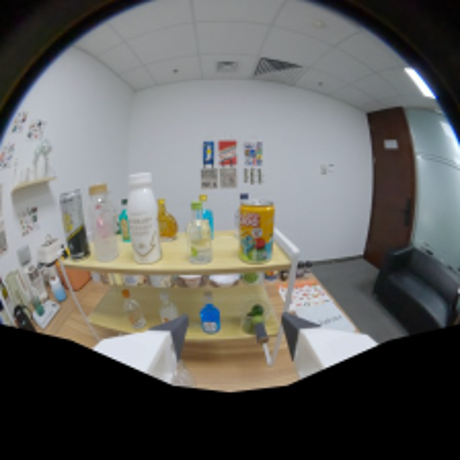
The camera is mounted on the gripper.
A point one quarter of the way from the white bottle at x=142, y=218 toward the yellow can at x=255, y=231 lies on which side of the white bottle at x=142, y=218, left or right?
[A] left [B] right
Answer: B
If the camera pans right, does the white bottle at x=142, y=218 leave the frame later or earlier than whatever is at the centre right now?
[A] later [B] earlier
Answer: B
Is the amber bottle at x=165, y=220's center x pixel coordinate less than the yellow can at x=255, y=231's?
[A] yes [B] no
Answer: A
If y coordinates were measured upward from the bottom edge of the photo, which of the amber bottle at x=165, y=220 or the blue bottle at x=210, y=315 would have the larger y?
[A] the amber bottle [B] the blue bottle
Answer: A
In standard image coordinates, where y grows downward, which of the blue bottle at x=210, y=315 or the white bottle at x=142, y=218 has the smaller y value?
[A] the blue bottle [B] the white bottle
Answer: B
